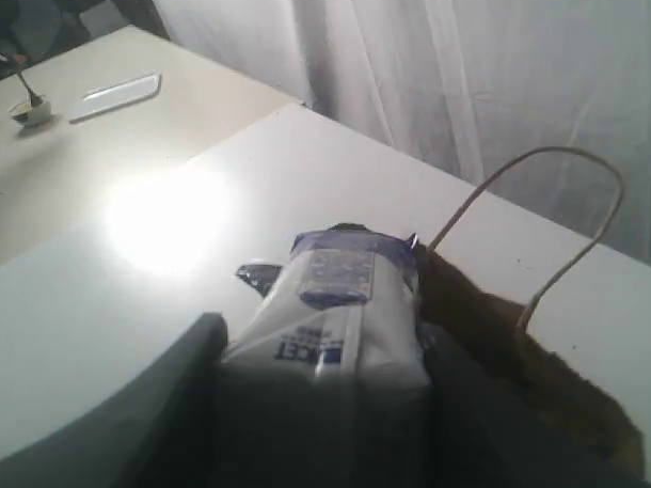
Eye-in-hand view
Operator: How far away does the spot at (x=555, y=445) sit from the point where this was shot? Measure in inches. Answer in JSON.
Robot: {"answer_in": 3.0}
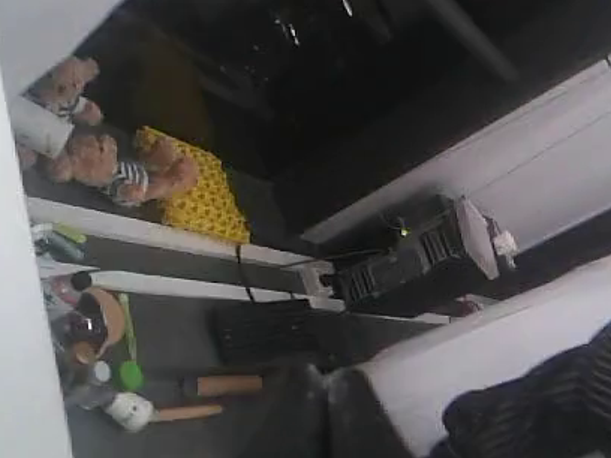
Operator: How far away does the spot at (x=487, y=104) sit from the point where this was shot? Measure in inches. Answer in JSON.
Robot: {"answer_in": 83.1}
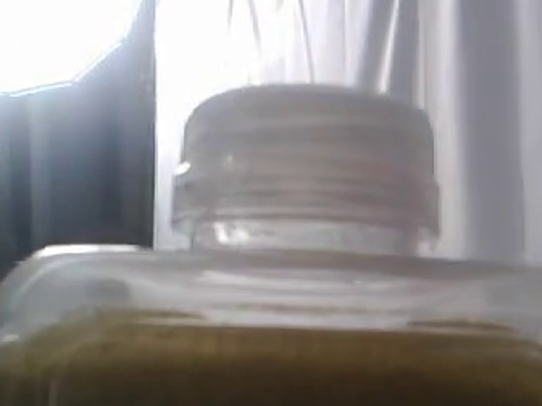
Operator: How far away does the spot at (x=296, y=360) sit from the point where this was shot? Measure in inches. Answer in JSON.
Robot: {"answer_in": 3.3}
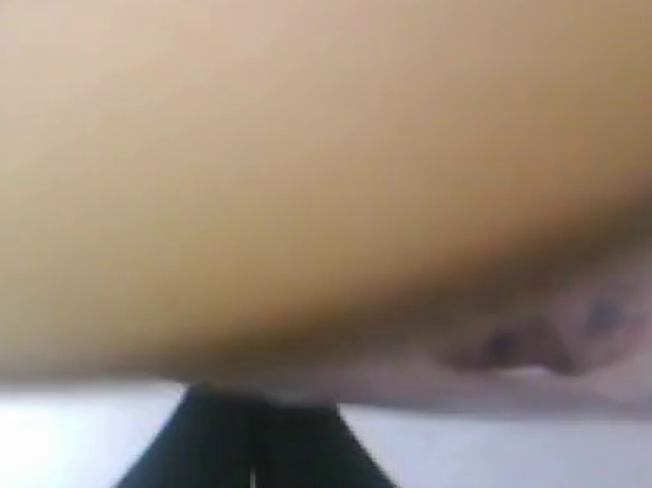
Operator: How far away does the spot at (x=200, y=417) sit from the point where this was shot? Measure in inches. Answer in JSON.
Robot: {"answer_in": 3.7}
